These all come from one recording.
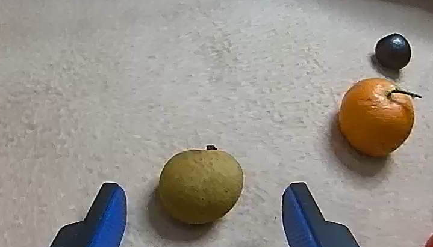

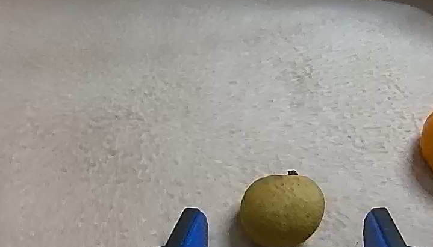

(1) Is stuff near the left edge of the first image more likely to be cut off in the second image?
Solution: no
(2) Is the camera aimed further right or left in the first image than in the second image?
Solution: right
